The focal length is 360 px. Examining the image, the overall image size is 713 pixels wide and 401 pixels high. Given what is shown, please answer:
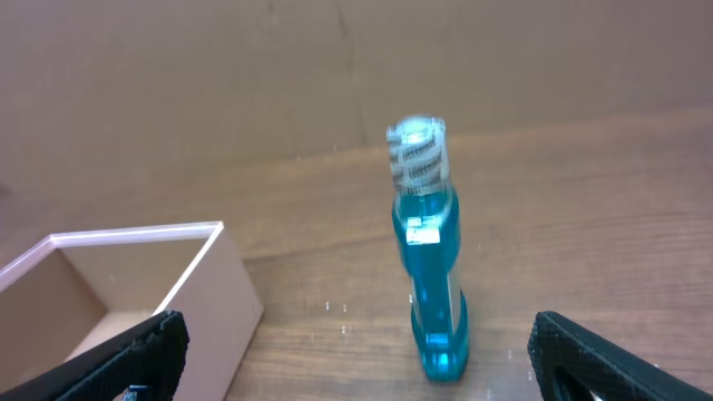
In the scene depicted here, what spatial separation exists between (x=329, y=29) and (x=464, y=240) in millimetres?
364

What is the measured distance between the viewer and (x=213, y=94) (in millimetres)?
608

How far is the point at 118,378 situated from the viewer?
7.0 cm

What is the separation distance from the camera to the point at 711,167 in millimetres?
386

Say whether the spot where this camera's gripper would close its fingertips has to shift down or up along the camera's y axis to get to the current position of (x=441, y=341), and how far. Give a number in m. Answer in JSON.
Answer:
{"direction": "down", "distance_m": 0.055}

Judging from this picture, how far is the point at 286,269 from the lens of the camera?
38.7 cm

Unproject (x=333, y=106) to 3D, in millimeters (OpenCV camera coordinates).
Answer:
(-32, -152, 593)

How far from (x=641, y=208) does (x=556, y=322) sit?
0.362 meters

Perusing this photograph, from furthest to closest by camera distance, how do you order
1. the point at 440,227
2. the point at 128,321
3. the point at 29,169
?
the point at 29,169 > the point at 128,321 > the point at 440,227

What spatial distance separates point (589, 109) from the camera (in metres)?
0.538

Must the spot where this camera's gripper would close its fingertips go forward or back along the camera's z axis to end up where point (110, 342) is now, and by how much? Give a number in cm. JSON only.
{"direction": "back", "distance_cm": 2.2}

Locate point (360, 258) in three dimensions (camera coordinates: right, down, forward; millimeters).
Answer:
(7, 62, 377)

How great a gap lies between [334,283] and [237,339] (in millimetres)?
103

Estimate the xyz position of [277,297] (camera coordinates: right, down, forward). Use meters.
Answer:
(-0.074, 0.097, 0.353)

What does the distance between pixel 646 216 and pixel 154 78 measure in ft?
2.322

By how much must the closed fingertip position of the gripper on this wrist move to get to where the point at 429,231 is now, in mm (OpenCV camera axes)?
(39, -18, 91)

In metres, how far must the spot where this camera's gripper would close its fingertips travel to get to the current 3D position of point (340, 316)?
0.232

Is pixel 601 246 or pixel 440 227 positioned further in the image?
pixel 601 246

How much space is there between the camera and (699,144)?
1.401 ft

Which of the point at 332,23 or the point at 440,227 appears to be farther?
the point at 332,23

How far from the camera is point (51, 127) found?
27.17 inches

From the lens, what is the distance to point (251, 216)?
1.643 feet

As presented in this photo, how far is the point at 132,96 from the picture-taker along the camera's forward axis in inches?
24.79

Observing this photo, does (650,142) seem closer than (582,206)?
No

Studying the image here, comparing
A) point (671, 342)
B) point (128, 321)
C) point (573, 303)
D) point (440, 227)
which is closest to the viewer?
point (440, 227)

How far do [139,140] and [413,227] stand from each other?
0.667 meters

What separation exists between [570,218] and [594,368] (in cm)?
34.1
